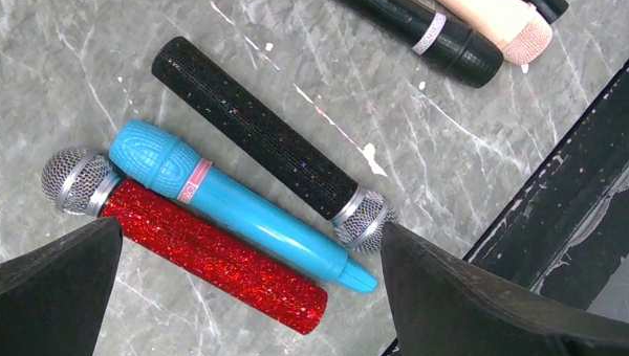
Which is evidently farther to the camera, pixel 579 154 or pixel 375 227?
pixel 579 154

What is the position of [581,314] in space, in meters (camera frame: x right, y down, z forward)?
(0.046, 0.024, 0.083)

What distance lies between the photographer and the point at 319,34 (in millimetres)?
401

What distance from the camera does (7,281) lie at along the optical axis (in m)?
0.085

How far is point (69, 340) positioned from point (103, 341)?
10.83 inches

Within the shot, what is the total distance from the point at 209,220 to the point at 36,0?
22.9cm

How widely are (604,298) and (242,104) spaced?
38.2 cm

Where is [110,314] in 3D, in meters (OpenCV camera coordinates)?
(-0.163, 0.109, 0.345)

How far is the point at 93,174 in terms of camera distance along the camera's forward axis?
0.311 meters

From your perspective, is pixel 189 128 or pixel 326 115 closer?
pixel 189 128

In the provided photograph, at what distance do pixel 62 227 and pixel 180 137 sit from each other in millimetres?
118

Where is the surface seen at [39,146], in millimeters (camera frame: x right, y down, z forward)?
(-220, -26, 339)

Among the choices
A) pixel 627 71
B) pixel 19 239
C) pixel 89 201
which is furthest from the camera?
pixel 627 71

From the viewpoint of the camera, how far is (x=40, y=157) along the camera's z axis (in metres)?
0.339

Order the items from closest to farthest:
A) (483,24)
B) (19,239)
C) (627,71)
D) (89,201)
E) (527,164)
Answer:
(89,201) < (19,239) < (483,24) < (527,164) < (627,71)

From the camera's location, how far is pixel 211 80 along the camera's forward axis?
341 millimetres

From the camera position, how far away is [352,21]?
0.409m

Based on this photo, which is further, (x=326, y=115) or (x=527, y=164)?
(x=527, y=164)

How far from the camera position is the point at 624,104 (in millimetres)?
471

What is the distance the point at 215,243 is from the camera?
336 millimetres

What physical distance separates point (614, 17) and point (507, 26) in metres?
0.158

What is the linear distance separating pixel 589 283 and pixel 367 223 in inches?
9.62

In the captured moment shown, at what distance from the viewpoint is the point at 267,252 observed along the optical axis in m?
0.372
